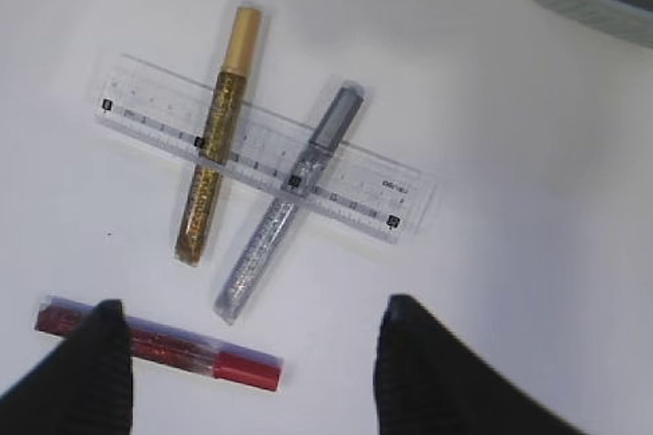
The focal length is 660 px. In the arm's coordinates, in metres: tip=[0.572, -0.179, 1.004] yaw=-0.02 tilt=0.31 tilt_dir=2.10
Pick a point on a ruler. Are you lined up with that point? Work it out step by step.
Ruler: at (260, 147)
Spot straight below the gripper: (310, 164)
Error right in the picture ≈ -0.025 m
Error up in the picture ≈ 0.007 m
Picture right, in the arm's axes = (cos(yaw), sin(yaw)) = (cos(-0.02), sin(-0.02)) = (1.000, -0.020)
Picture up, in the arm's axes = (-sin(yaw), cos(yaw)) = (0.020, 1.000)
Move = error right × picture right + error up × picture up = -0.025 × (1.000, -0.020) + 0.007 × (0.020, 1.000) = (-0.025, 0.007) m
Goal = tip + move = (0.572, -0.179) + (-0.025, 0.007) = (0.547, -0.172) m
Length of the move = √((-0.025)² + 0.007²) = 0.026 m
Lined up (within 0.02 m)? 0.026 ≥ 0.02, so no
